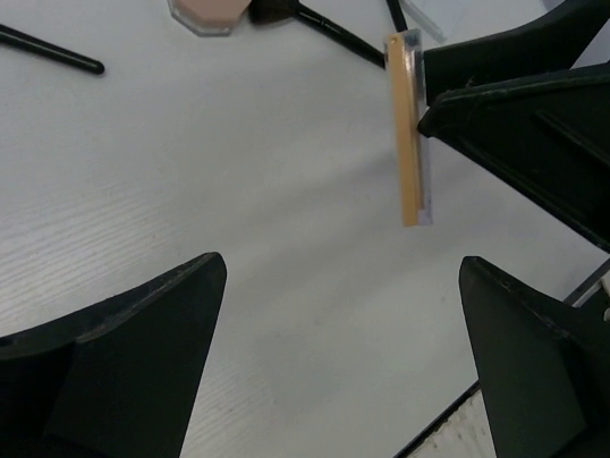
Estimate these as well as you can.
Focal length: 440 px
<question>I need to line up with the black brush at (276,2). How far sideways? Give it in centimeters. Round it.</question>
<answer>7 cm to the left</answer>
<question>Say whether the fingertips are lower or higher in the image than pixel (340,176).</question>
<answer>lower</answer>
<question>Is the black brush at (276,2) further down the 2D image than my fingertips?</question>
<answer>no</answer>
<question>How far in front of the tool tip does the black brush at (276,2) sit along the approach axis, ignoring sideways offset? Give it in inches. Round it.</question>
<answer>~13 in</answer>
